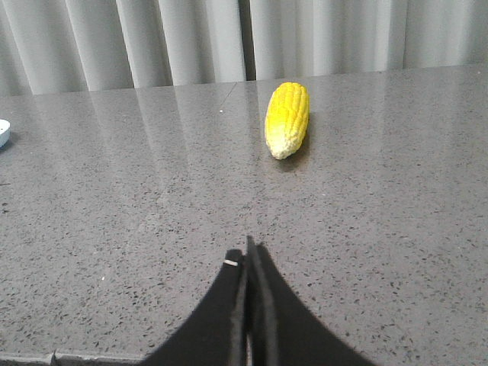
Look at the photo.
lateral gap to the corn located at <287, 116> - Right by 0.043 m.
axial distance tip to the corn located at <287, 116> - 0.296 m.
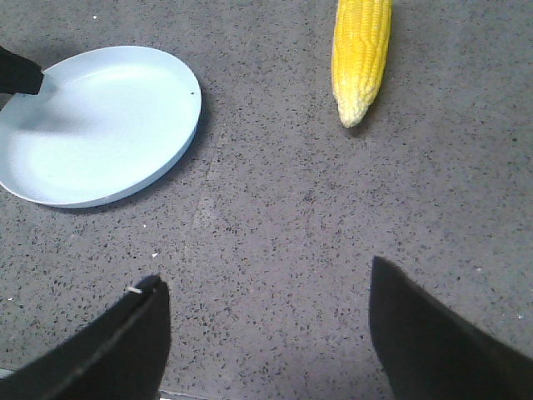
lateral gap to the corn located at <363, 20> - Right by 0.082 m.
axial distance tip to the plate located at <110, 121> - 0.277 m.
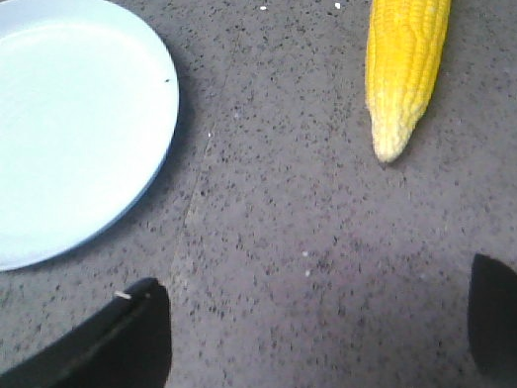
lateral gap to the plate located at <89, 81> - Left by 0.153 m.
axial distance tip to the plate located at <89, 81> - 0.227 m.
